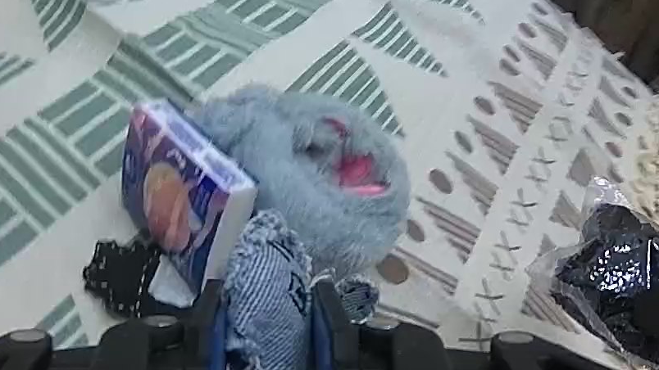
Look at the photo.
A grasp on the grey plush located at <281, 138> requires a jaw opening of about 9.5 cm.
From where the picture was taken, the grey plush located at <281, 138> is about 25.7 cm away.
